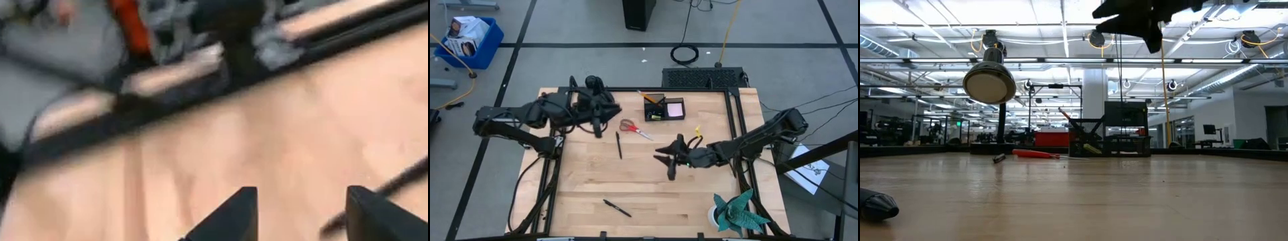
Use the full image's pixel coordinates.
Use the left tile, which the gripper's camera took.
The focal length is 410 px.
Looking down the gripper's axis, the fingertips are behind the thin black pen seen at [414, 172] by 248 millimeters.
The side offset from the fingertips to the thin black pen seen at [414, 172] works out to 133 millimeters right.
